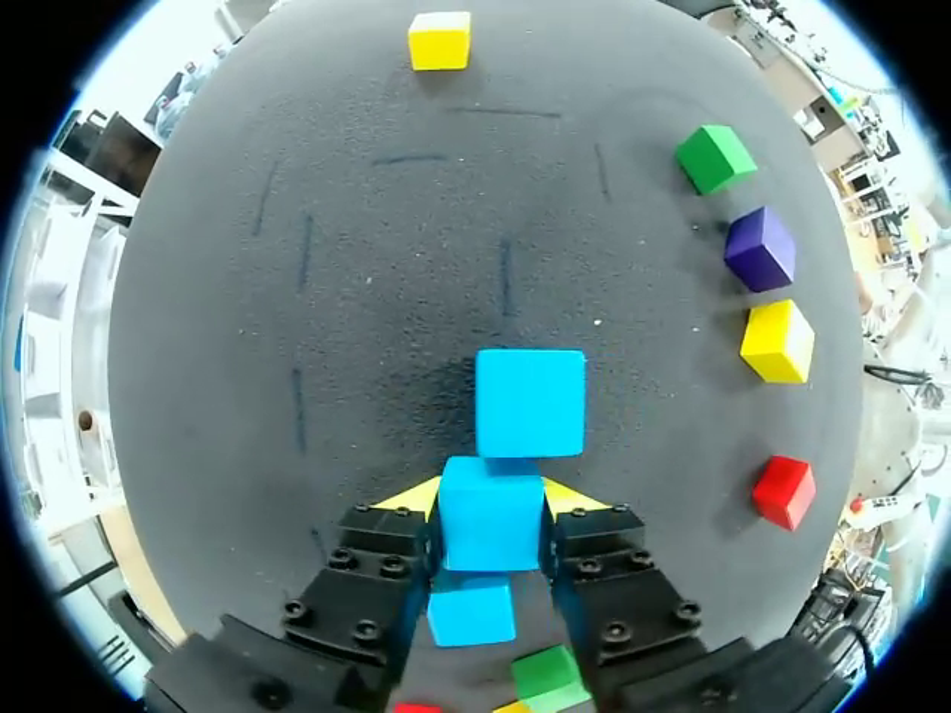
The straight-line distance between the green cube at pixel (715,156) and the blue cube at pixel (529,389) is 5.8 inches.
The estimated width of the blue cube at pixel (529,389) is 1.2 inches.
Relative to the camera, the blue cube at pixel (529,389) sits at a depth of 3.3 inches.
